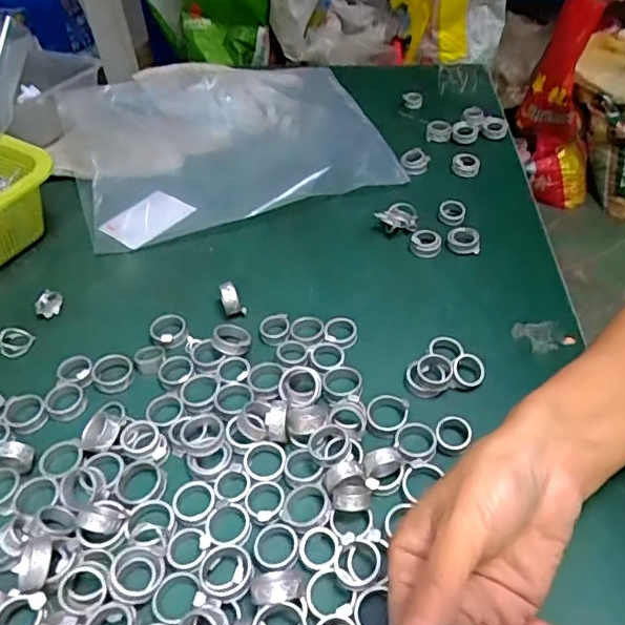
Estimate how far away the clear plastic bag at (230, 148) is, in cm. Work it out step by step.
Edges: (57, 173), (355, 100)
Actual span ≈ 31.4 cm
Apparent span = sqrt((355 - 57)^2 + (173 - 100)^2) = 307 px
Focal length ≈ 590 px
Distance = focal length * actual span / apparent span = 590 * 31.4 / 307 = 60.3 cm
